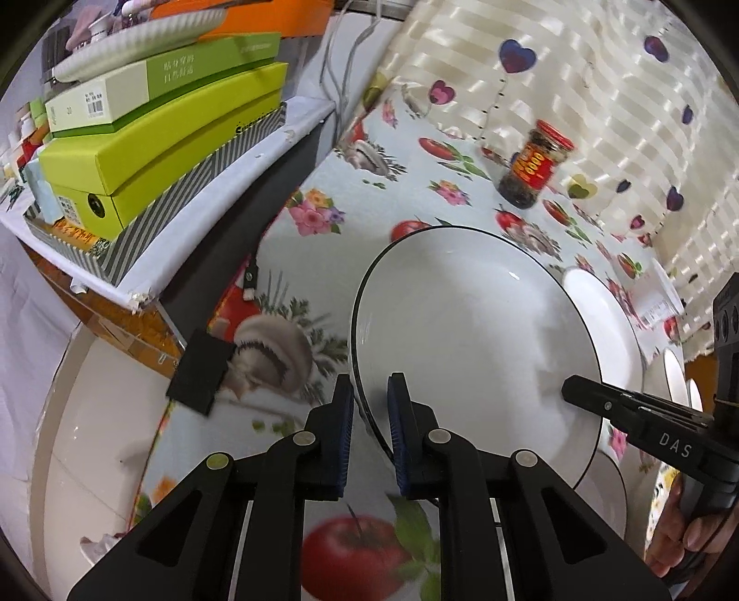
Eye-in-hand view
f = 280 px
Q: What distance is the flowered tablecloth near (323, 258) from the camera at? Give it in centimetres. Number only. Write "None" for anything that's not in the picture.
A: 21.6
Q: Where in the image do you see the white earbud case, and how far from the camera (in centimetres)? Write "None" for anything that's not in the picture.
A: None
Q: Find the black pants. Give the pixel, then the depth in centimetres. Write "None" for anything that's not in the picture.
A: None
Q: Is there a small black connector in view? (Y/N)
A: Y.
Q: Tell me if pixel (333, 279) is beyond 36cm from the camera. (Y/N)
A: N.
